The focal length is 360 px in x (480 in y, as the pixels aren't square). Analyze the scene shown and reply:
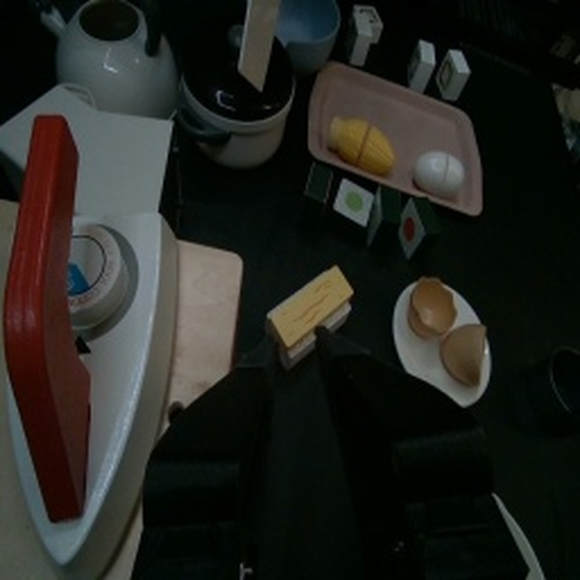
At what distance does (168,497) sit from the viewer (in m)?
0.069

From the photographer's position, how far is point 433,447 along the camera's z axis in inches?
2.83

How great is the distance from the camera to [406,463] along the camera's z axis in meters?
0.071

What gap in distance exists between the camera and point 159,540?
0.223ft

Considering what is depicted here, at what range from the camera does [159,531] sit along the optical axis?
6.9cm
